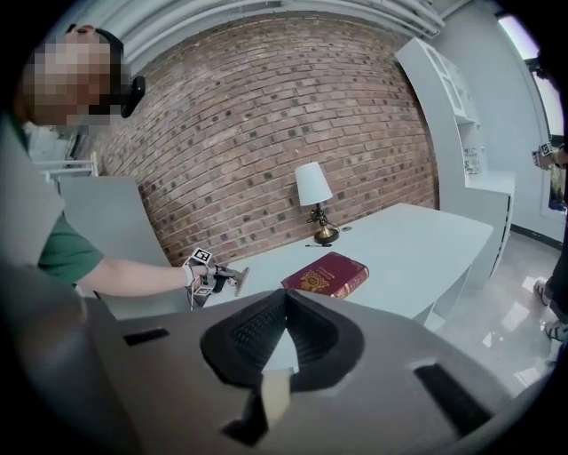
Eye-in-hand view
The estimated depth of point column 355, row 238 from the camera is 582 millimeters.
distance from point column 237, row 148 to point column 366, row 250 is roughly 780 millimeters
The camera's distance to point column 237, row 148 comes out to 637 millimeters.
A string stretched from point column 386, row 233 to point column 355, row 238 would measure 144 millimeters.
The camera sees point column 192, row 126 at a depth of 575 millimeters.
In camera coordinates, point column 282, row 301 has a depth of 96 millimeters.
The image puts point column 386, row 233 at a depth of 516 millimeters.
